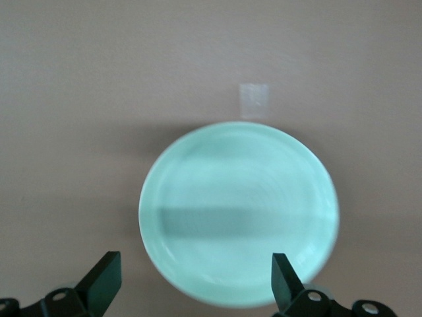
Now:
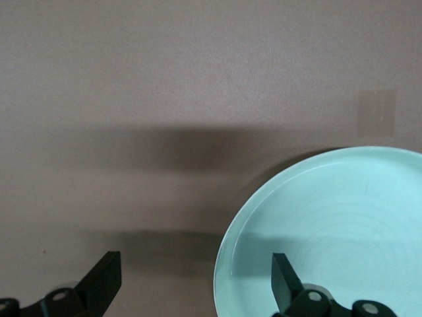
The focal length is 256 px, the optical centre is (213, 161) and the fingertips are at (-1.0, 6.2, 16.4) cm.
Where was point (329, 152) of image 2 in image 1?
[213, 124]
